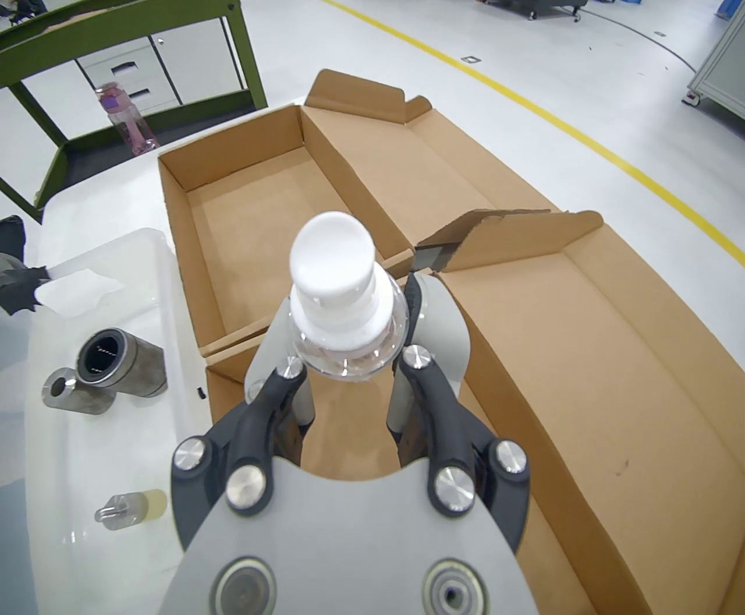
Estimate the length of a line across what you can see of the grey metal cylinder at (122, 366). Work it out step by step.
Physical size ≈ 5.2 cm
Opposite edges: (118, 390), (130, 333)
Size in pixels = √((130 - 118)² + (390 - 333)²) = 58 px
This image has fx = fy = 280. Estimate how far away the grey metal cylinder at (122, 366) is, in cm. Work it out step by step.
Distance = focal length × physical size / size in pixels = 280 × 5.2 / 58 = 25.1 cm
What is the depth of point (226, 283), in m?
0.34
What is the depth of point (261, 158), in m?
0.44
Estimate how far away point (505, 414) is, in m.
0.22
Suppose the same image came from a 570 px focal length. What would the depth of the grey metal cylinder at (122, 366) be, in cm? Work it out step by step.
Distance = focal length × physical size / size in pixels = 570 × 5.2 / 58 = 51.1 cm
